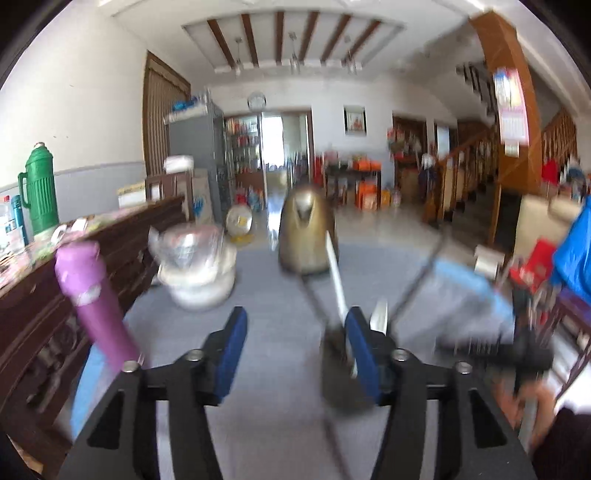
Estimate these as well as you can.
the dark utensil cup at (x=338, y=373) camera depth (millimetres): 198
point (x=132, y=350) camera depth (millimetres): 242
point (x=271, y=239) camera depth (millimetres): 2727
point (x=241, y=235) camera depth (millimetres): 2620
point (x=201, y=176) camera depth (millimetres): 2164
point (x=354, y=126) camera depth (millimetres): 4028
